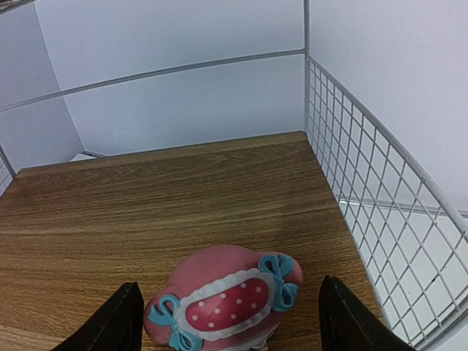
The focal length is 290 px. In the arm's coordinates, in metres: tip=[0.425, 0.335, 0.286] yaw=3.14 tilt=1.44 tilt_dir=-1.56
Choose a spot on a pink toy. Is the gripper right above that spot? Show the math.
Pink toy: at (220, 304)
Where the gripper would land: (228, 296)
Error right in the picture ≈ -0.001 m
Error up in the picture ≈ -0.011 m
Picture right, in the arm's axes = (cos(yaw), sin(yaw)) = (cos(3.14), sin(3.14)) = (-1.000, 0.002)
Picture up, in the arm's axes = (-sin(yaw), cos(yaw)) = (-0.002, -1.000)
Move = error right × picture right + error up × picture up = -0.001 × (-1.000, 0.002) + (-0.011) × (-0.002, -1.000) = (0.001, 0.011) m
Target = tip + move = (0.425, 0.335) + (0.001, 0.011) = (0.426, 0.346) m
Length of the move = √(0.001² + 0.011²) = 0.011 m
Lined up (within 0.02 m)? 0.011 < 0.02, so yes
